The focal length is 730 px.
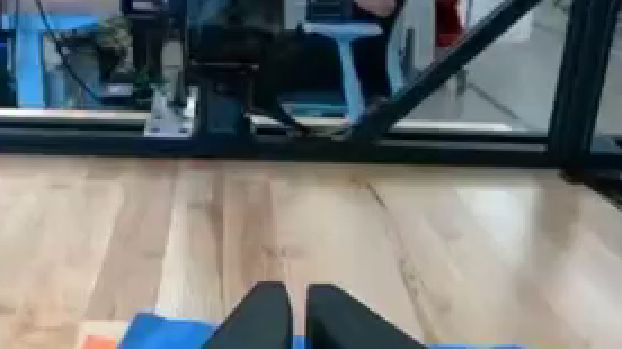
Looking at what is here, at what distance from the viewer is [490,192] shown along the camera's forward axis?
731mm

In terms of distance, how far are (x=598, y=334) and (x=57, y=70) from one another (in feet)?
7.45

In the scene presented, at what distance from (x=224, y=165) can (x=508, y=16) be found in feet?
1.05

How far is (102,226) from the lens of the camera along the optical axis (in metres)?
0.59

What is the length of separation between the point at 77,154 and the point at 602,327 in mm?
525

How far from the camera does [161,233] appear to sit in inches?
23.08

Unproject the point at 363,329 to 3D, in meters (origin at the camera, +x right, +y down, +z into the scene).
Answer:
(0.006, 0.018, 0.087)

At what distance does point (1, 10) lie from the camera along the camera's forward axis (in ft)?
7.13

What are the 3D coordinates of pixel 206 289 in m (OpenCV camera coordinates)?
(-0.074, 0.080, 0.501)

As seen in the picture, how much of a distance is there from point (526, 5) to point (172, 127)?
380 millimetres

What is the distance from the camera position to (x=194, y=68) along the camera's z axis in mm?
736

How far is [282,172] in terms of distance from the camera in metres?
0.75

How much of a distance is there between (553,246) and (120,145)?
43.4 cm

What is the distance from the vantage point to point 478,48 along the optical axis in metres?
0.77

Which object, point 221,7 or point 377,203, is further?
point 377,203

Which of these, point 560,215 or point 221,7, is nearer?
point 221,7

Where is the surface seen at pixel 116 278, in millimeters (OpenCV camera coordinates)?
(-140, 74, 508)

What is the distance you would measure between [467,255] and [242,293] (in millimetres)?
190

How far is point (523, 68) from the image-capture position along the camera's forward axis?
13.538ft

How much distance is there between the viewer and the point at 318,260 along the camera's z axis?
0.56 m
